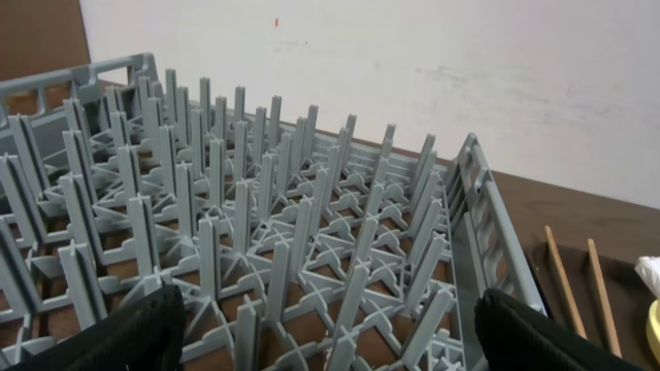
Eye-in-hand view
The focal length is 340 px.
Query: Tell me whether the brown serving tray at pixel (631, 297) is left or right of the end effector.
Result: Right
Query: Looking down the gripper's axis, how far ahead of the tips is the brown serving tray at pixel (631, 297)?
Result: Roughly 207 mm
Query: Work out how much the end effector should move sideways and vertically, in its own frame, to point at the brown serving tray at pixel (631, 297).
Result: Right by 333 mm, then down by 202 mm
